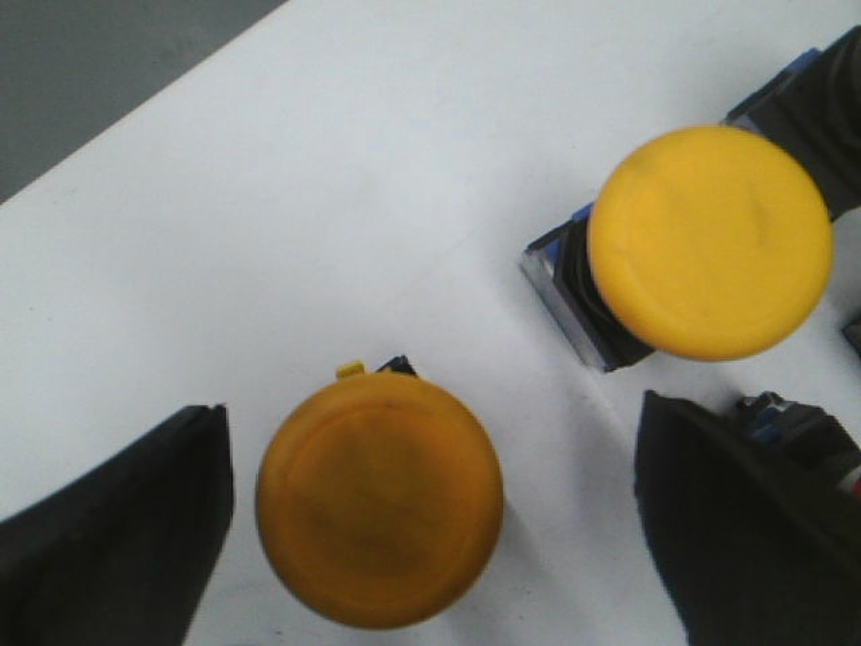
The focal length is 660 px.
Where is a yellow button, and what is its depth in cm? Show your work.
Location: (709, 228)
Edge pixels: (625, 159), (794, 328)
Apparent size = sqrt((794 - 625)**2 + (328 - 159)**2) = 239 px
Physical size ~ 3.8 cm
Depth = focal length * physical size / apparent size = 660 * 3.8 / 239 = 10.5 cm
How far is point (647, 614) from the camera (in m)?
0.170
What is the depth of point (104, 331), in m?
0.177
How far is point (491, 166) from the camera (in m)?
0.183
